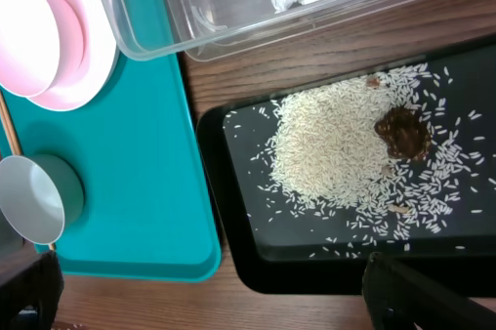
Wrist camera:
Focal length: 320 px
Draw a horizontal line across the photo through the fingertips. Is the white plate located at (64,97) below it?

no

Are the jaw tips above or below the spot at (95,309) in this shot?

above

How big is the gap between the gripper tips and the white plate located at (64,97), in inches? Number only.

13.1

